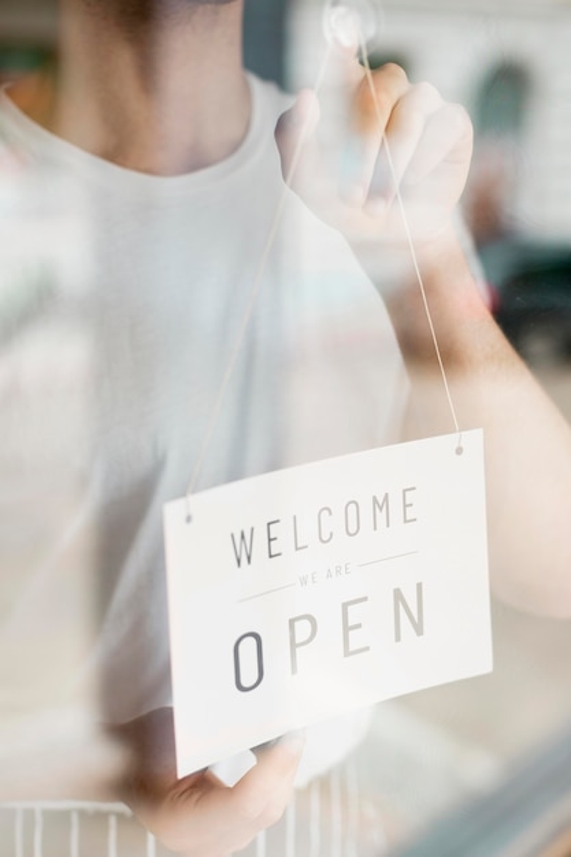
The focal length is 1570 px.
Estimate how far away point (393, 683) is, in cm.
96.4
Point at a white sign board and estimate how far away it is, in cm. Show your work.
Location: (323, 590)
Endpoints: (173, 681), (482, 494)
Span in pixels = sqrt((482 - 173)^2 + (681 - 494)^2) = 361 px
Actual span ≈ 21.1 cm
Distance = focal length * actual span / span in pixels = 1570 * 21.1 / 361 = 91.8 cm
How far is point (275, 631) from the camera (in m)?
0.90
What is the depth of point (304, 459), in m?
0.92
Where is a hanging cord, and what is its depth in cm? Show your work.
Location: (264, 263)
Endpoints: (191, 518), (363, 41)
Span in pixels = sqrt((363 - 191)^2 + (518 - 41)^2) = 507 px
Actual span ≈ 28.8 cm
Distance = focal length * actual span / span in pixels = 1570 * 28.8 / 507 = 89.2 cm
